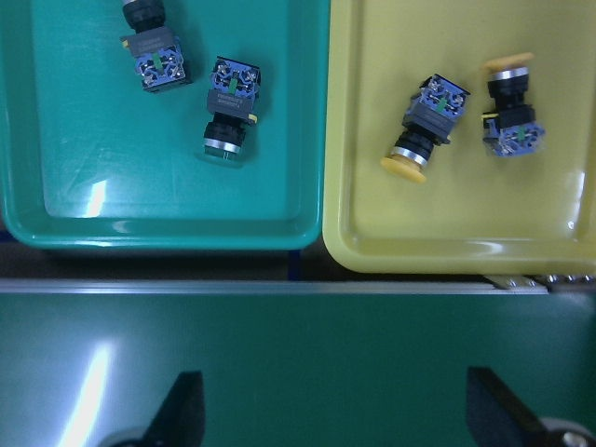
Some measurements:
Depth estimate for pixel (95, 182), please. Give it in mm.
353
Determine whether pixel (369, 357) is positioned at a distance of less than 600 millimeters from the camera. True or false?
True.
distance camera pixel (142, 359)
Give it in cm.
31
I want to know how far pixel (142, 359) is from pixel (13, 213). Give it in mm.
153
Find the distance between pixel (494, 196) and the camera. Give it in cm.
37
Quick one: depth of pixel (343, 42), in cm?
32
